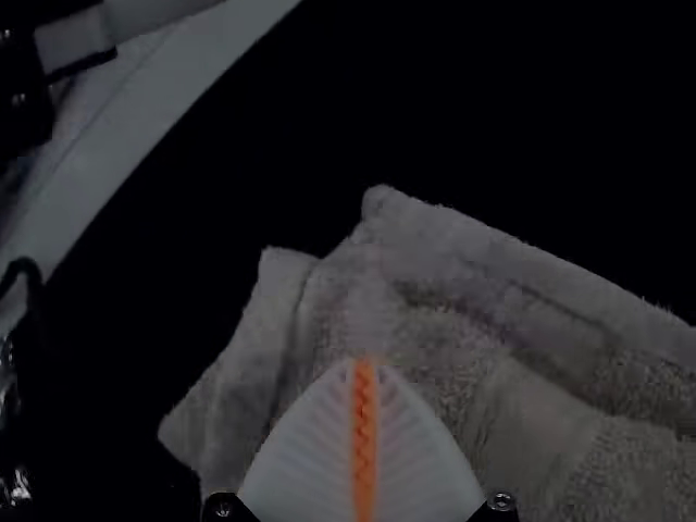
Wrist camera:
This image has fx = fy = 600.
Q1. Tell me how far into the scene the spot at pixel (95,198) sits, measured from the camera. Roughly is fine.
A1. 446 mm.

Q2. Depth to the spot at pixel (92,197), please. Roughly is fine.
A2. 451 mm.

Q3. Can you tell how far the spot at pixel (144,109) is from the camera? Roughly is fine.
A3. 474 mm.

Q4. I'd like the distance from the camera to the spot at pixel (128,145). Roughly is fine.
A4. 454 mm.

